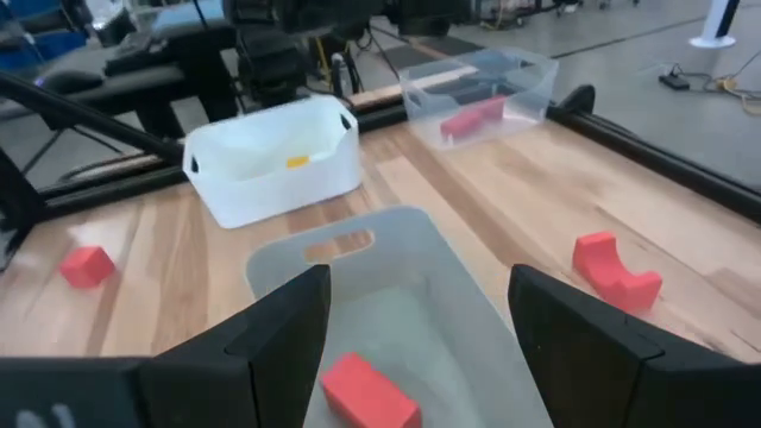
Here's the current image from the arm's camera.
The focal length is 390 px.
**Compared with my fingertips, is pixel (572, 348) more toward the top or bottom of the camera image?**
bottom

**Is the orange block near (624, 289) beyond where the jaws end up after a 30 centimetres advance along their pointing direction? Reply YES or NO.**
NO

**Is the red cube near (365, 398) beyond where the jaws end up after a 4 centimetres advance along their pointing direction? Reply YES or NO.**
YES

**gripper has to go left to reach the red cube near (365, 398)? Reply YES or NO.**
YES

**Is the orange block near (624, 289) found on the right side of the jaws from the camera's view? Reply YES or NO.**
YES

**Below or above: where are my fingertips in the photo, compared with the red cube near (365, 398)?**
above

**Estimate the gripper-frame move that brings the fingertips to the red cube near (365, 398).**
2.3 centimetres left; 12.7 centimetres down; 8.0 centimetres forward

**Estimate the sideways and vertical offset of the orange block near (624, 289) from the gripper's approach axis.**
16.3 centimetres right; 9.2 centimetres down

